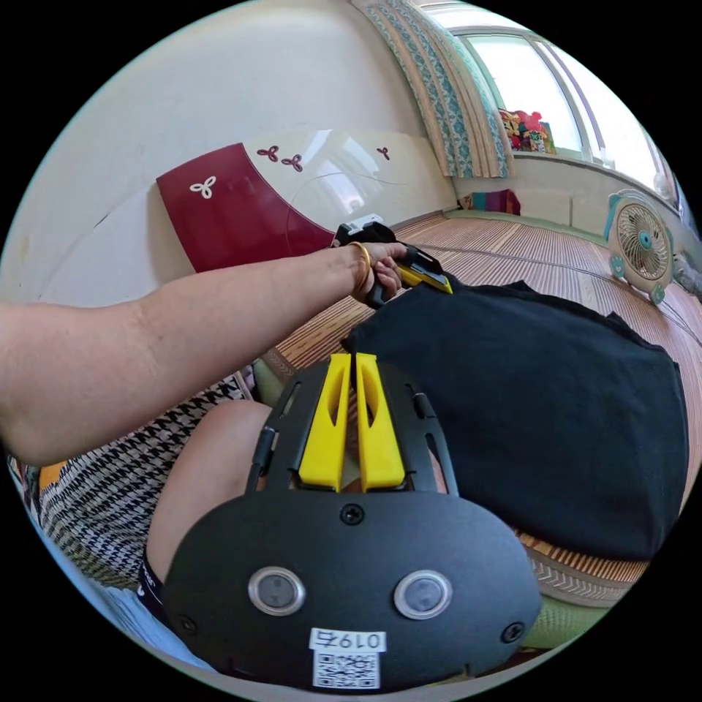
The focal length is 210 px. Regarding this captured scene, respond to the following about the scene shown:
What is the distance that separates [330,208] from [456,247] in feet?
2.716

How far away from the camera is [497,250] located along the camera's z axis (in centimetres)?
85.5

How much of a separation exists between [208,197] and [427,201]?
1889 mm

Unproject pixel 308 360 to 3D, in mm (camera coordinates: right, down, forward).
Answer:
(-123, 14, 552)

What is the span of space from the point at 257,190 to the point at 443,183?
2.049 m

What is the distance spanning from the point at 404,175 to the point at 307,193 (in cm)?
104.1

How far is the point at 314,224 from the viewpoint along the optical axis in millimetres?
1132

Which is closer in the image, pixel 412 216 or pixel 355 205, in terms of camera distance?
pixel 355 205

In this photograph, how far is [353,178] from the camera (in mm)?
1170

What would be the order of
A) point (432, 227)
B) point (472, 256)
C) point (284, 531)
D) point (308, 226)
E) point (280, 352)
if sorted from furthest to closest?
1. point (432, 227)
2. point (308, 226)
3. point (472, 256)
4. point (280, 352)
5. point (284, 531)

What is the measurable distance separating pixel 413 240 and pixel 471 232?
45.2 centimetres

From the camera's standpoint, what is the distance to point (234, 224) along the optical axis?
2.878ft

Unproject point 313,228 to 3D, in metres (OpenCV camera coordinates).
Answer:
(-0.251, -0.787, 1.136)

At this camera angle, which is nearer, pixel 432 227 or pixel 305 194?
pixel 305 194

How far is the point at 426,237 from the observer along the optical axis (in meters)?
1.269

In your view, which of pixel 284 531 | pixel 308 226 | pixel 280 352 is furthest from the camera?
pixel 308 226

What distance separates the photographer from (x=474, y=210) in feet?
5.949

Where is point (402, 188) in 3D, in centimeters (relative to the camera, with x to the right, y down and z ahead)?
(43.0, -146.1, 143.9)

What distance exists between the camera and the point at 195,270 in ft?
2.785

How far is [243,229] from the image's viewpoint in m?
0.916

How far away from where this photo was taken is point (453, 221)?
154.6 cm

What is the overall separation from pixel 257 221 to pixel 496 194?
2.434 metres
